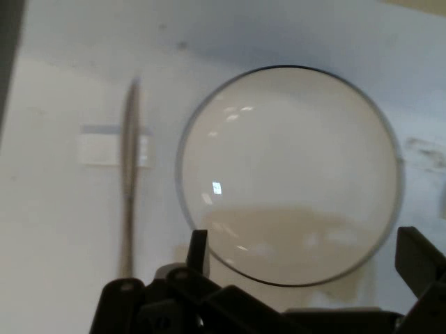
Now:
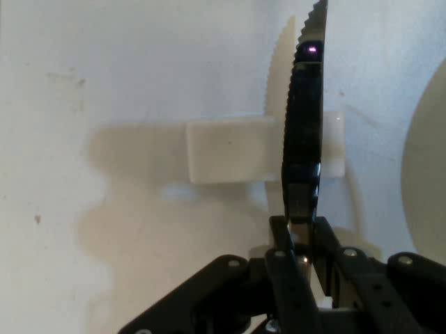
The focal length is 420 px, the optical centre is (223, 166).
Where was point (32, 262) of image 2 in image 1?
[5, 204]
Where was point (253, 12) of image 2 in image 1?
[119, 89]
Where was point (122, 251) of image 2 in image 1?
[47, 202]
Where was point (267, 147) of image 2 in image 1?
[116, 153]
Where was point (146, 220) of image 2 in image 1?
[60, 187]
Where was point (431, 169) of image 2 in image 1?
[195, 173]
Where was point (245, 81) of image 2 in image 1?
[113, 121]
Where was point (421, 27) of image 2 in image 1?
[193, 102]
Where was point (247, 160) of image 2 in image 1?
[106, 158]
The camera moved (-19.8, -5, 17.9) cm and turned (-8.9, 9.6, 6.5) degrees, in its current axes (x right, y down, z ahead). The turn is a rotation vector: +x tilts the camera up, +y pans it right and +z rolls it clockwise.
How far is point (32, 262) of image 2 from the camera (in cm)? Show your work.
Match in image 1: (5, 204)
Lens distortion: small
Corrected for the turn = (5, 204) rotated by (8.9, -9.6, -6.5) degrees = (-89, 170)
Disparity in x = -89 - 32 = -121 px
Pixels from centre = -89 - 223 = -312 px
Depth = (focal length · move right - pixels from centre · move ahead) / disparity = (420 · (-19.8) - (-312) · 17.9) / (-121) = (-8316 - (-5584.8)) / (-121) = -2731.2 / (-121) = 22.6 cm
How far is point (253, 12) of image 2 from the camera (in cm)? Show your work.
Match in image 1: (119, 89)
Lens distortion: small
Corrected for the turn = (119, 89) rotated by (8.9, -9.6, -6.5) degrees = (21, 30)
Disparity in x = 21 - 253 = -232 px
Pixels from centre = 21 - 223 = -202 px
Depth = (focal length · move right - pixels from centre · move ahead) / disparity = (420 · (-19.8) - (-202) · 17.9) / (-232) = (-8316 - (-3615.8)) / (-232) = -4700.2 / (-232) = 20.3 cm
